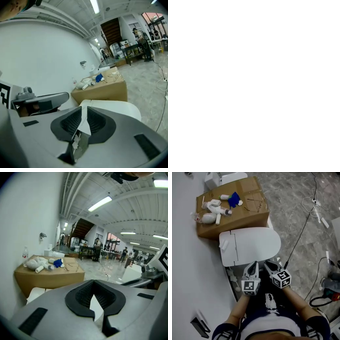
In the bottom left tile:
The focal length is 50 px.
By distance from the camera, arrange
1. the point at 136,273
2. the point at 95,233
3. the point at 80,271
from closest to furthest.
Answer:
the point at 80,271, the point at 136,273, the point at 95,233

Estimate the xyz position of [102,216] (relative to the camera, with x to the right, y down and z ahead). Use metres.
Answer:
(0.983, -2.329, 2.279)

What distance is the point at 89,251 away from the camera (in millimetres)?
3538

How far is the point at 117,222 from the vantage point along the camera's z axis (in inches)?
90.66

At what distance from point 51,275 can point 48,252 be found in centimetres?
78.8

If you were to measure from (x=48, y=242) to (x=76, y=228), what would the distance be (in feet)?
9.057

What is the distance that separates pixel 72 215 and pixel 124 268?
4.872 metres

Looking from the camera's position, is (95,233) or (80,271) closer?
(80,271)

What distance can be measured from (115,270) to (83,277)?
2.317 metres

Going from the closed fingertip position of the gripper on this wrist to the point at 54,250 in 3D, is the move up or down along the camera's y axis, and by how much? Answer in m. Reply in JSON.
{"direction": "up", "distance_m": 0.435}

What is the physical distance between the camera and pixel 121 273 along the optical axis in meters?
1.848

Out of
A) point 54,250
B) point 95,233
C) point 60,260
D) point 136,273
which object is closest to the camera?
point 60,260

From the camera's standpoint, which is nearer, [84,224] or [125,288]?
[125,288]

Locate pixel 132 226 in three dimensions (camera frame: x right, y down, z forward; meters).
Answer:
(2.992, -1.917, 1.949)

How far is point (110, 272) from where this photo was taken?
1913 mm

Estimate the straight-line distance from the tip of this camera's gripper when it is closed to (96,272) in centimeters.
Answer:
189.9

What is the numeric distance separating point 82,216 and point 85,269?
3.086 m

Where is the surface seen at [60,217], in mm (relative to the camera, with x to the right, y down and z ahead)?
(-1815, -2801, 3018)

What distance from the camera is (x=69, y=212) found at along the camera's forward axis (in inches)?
92.45

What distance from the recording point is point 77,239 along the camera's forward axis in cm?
401.7

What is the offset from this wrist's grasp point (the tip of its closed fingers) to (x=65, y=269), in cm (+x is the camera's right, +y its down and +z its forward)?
(-25.5, 10.4, 47.5)

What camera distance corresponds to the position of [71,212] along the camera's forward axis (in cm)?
234.3

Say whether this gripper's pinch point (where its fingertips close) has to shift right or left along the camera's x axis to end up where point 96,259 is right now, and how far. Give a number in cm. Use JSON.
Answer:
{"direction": "right", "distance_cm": 81.5}

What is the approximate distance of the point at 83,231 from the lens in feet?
13.722

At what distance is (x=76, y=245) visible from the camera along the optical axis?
402.8cm

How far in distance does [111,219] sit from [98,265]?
9.457 feet

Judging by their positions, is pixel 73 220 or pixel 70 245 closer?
pixel 73 220
